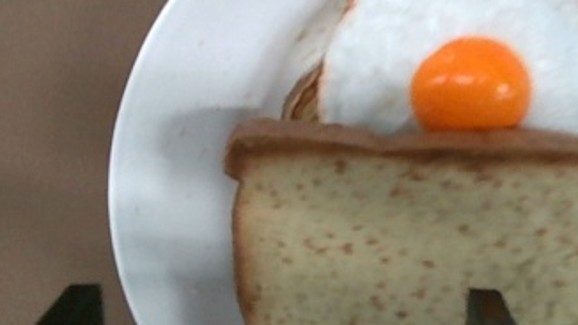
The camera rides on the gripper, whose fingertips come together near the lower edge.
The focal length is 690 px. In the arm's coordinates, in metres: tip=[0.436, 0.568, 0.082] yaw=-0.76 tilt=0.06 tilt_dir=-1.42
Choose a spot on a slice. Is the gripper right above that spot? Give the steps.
Slice: at (364, 235)
Spot straight below the gripper: (291, 255)
Offset right in the image ≈ 0.021 m
Offset up in the image ≈ 0.005 m
Image right, in the arm's axes = (cos(yaw), sin(yaw)) = (cos(-0.76), sin(-0.76)) = (0.725, -0.689)
Image up, in the arm's axes = (-sin(yaw), cos(yaw)) = (0.689, 0.725)
Move = offset right × image right + offset up × image up = 0.021 × (0.725, -0.689) + 0.005 × (0.689, 0.725) = (0.019, -0.011) m
Target = tip + move = (0.436, 0.568) + (0.019, -0.011) = (0.455, 0.557) m
Length of the move = √(0.019² + (-0.011)²) = 0.022 m
Lined up (within 0.02 m)? 0.022 ≥ 0.02, so no
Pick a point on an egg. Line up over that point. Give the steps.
Egg: at (460, 36)
Spot straight below the gripper: (291, 255)
Offset right in the image ≈ 0.054 m
Offset up in the image ≈ 0.058 m
Image right, in the arm's axes = (cos(yaw), sin(yaw)) = (cos(-0.76), sin(-0.76)) = (0.725, -0.689)
Image up, in the arm's axes = (-sin(yaw), cos(yaw)) = (0.689, 0.725)
Move = offset right × image right + offset up × image up = 0.054 × (0.725, -0.689) + 0.058 × (0.689, 0.725) = (0.079, 0.005) m
Target = tip + move = (0.436, 0.568) + (0.079, 0.005) = (0.515, 0.573) m
Length of the move = √(0.079² + 0.005²) = 0.079 m
Lined up to begin with (within 0.02 m)? 0.079 ≥ 0.02, so no
